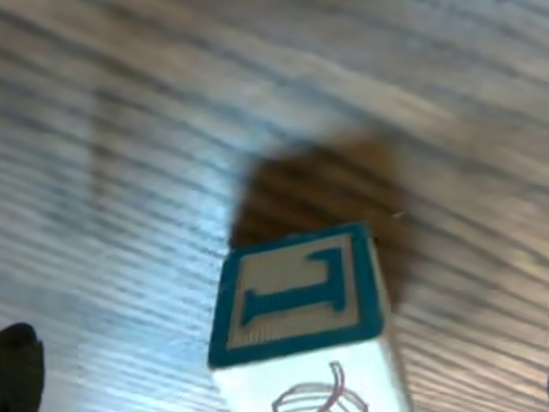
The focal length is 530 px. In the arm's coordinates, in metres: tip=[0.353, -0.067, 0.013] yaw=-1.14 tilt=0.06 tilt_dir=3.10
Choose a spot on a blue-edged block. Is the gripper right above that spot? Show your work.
Blue-edged block: pixel (303, 303)
Spot straight below the gripper: (283, 354)
Error right in the image ≈ 0.004 m
Error up in the image ≈ 0.010 m
Image right, in the arm's axes = (cos(yaw), sin(yaw)) = (cos(-1.14), sin(-1.14)) = (0.418, -0.909)
Image up, in the arm's axes = (-sin(yaw), cos(yaw)) = (0.909, 0.418)
Move = error right × image right + error up × image up = 0.004 × (0.418, -0.909) + 0.010 × (0.909, 0.418) = (0.011, 0.001) m
Target = tip + move = (0.353, -0.067) + (0.011, 0.001) = (0.364, -0.066) m
Length of the move = √(0.011² + 0.001²) = 0.011 m
Lined up (within 0.02 m)? 0.011 < 0.02, so yes
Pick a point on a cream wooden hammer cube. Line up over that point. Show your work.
Cream wooden hammer cube: pixel (303, 362)
Spot straight below the gripper: (283, 354)
Error right in the image ≈ 0.004 m
Error up in the image ≈ 0.008 m
Image right, in the arm's axes = (cos(yaw), sin(yaw)) = (cos(-1.14), sin(-1.14)) = (0.418, -0.909)
Image up, in the arm's axes = (-sin(yaw), cos(yaw)) = (0.909, 0.418)
Move = error right × image right + error up × image up = 0.004 × (0.418, -0.909) + 0.008 × (0.909, 0.418) = (0.009, 0.000) m
Target = tip + move = (0.353, -0.067) + (0.009, 0.000) = (0.362, -0.067) m
Length of the move = √(0.009² + 0.000²) = 0.009 m
Lined up before moving (within 0.02 m)? 0.009 < 0.02, so yes
